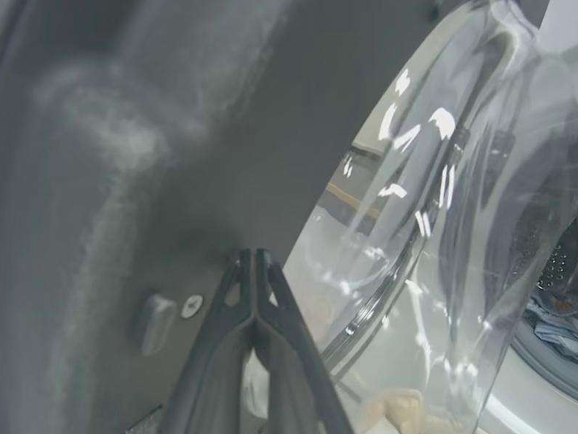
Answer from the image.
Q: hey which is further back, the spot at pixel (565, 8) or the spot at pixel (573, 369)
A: I think the spot at pixel (573, 369).
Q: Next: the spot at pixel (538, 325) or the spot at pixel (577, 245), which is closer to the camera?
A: The spot at pixel (538, 325) is in front.
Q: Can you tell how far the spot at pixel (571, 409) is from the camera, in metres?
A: 0.423 meters.
